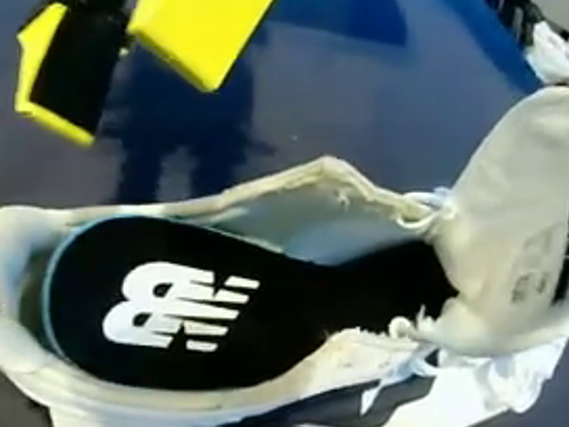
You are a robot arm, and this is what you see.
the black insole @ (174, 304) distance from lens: 14.7 cm
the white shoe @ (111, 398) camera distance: 11.9 cm
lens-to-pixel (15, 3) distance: 33.0 cm
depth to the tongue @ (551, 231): 10.8 cm
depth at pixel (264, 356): 16.2 cm
